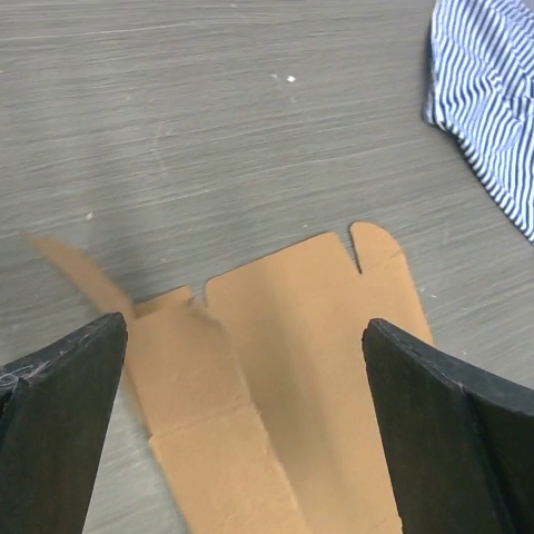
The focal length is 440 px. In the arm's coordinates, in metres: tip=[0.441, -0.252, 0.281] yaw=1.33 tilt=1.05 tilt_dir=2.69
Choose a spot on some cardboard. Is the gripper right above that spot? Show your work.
Cardboard: pixel (272, 349)
Spot straight below the gripper: (140, 321)
Offset right in the image ≈ 0.130 m
Offset up in the image ≈ -0.027 m
Image right, in the arm's axes = (cos(yaw), sin(yaw)) = (cos(1.33), sin(1.33)) = (0.238, 0.971)
Image up, in the arm's axes = (-sin(yaw), cos(yaw)) = (-0.971, 0.238)
Move = offset right × image right + offset up × image up = 0.130 × (0.238, 0.971) + (-0.027) × (-0.971, 0.238) = (0.057, 0.120) m
Goal = tip + move = (0.441, -0.252) + (0.057, 0.120) = (0.498, -0.132) m
Length of the move = √(0.057² + 0.120²) = 0.133 m
Lined up (within 0.02 m)? 0.133 ≥ 0.02, so no
